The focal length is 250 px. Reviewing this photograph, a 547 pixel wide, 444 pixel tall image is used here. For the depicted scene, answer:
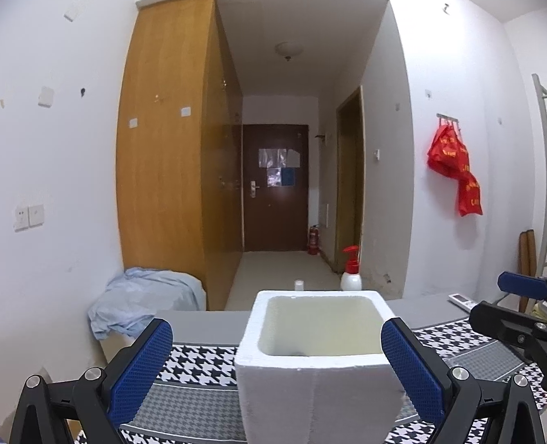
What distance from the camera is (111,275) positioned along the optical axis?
1299 millimetres

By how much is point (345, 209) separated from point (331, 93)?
1.617 metres

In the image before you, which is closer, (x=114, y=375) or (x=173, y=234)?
(x=114, y=375)

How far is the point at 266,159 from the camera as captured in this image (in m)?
3.908

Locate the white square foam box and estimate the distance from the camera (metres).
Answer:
(317, 399), 0.193 metres

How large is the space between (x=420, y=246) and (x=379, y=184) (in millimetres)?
643

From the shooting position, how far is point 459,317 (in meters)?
0.501

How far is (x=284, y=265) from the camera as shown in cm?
339.8

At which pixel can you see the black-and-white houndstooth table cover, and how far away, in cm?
(196, 364), 40.0 cm

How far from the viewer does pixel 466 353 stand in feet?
1.171

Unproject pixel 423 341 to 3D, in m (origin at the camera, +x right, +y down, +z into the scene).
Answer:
(0.329, 0.253, 0.432)

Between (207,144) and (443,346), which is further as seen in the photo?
(207,144)

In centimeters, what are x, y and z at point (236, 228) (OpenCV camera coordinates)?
(-46.7, 7.8, 318.4)

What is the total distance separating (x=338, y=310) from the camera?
0.343 meters

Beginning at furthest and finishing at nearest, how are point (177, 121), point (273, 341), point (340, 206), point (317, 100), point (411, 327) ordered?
point (317, 100), point (340, 206), point (177, 121), point (411, 327), point (273, 341)

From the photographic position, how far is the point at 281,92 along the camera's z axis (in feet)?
11.960

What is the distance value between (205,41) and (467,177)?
1892 mm

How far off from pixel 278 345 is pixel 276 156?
3.760 metres

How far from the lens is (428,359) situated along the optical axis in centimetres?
6.8
